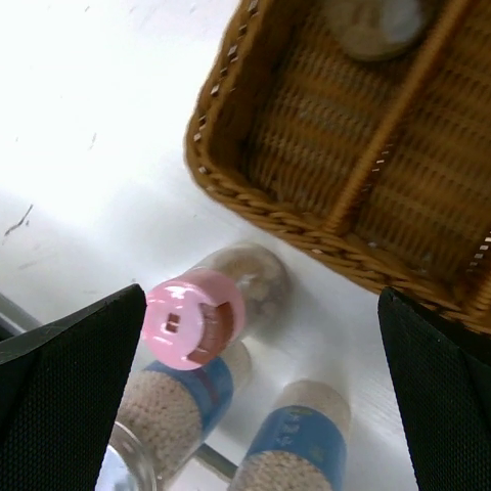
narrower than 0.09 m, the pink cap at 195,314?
yes
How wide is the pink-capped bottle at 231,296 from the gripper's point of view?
0.044 m
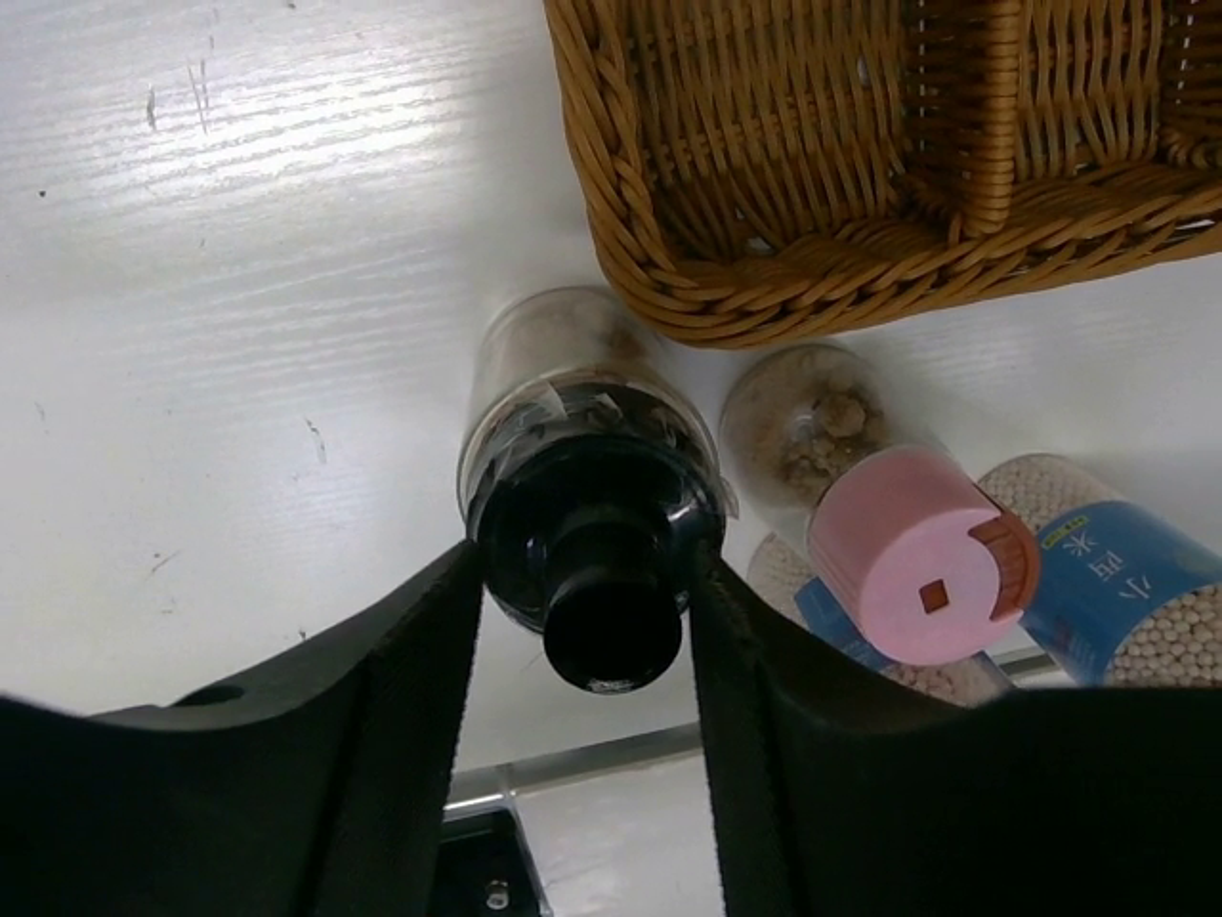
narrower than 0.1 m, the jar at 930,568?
yes
